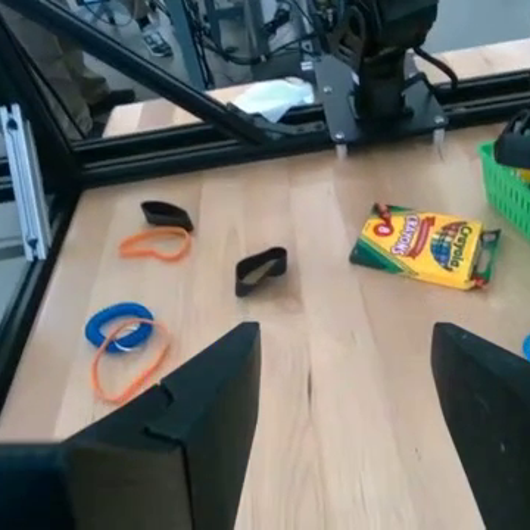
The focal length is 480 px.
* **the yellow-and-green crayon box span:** 0.111 meters
